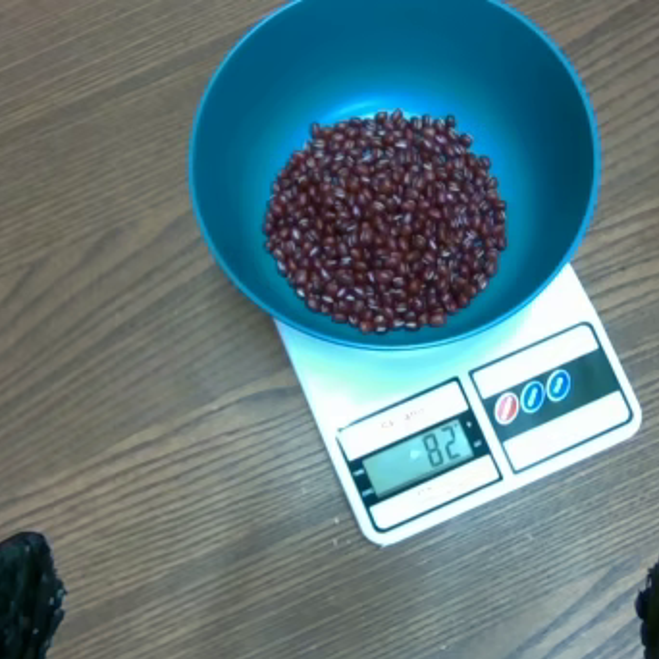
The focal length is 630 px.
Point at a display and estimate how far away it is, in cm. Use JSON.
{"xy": [432, 451], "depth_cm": 31.1}
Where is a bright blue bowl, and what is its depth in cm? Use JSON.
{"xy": [343, 58], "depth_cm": 30.2}
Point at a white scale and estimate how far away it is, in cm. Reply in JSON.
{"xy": [453, 421], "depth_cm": 31.3}
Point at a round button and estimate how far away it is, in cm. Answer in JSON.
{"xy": [557, 382], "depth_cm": 31.6}
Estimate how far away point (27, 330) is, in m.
0.352
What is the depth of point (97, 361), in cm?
34.6
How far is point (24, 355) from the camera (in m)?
0.348
